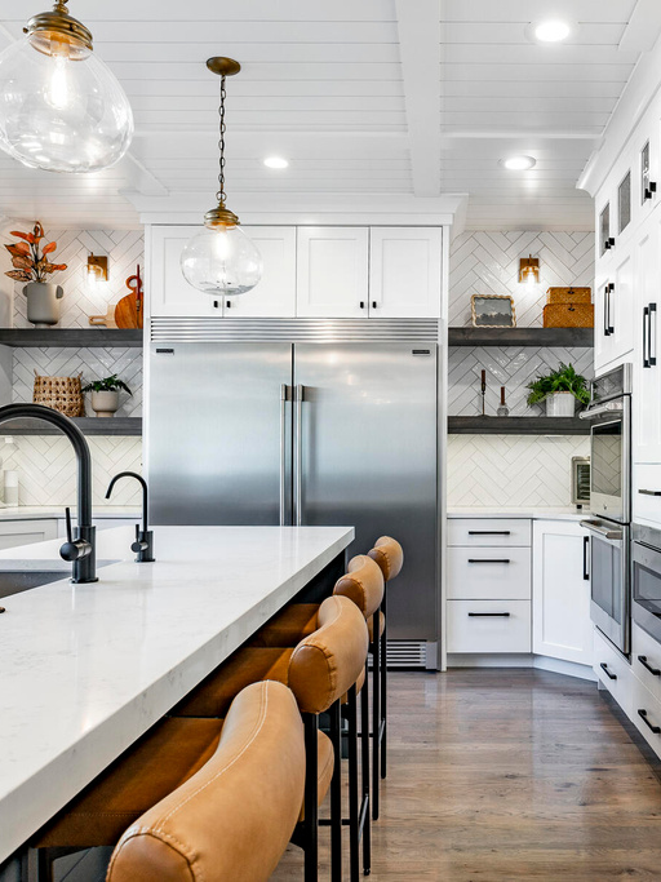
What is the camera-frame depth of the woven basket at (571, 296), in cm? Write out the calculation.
Edge pixels: (546, 295), (591, 295)
Actual span parallel to the image plane ≈ 26.2 cm
Apparent span = 591 − 546 = 45 px
Focal length ≈ 790 px
Distance from the camera = focal length × actual span ÷ apparent span = 790 × 26.2 ÷ 45 = 460.0 cm
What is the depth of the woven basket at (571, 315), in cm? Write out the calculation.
Edge pixels: (542, 315), (594, 315)
Actual span parallel to the image plane ≈ 29.8 cm
Apparent span = 594 − 542 = 52 px
Distance from the camera = focal length × actual span ÷ apparent span = 790 × 29.8 ÷ 52 = 452.7 cm
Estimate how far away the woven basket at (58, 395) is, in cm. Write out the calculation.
Edge pixels: (32, 397), (84, 397)
Actual span parallel to the image plane ≈ 30.9 cm
Apparent span = 84 − 32 = 52 px
Distance from the camera = focal length × actual span ÷ apparent span = 790 × 30.9 ÷ 52 = 469.4 cm
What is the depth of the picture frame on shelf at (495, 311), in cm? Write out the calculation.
Edge pixels: (471, 311), (514, 311)
Actual span parallel to the image plane ≈ 25.4 cm
Apparent span = 514 − 471 = 43 px
Distance from the camera = focal length × actual span ÷ apparent span = 790 × 25.4 ÷ 43 = 466.7 cm
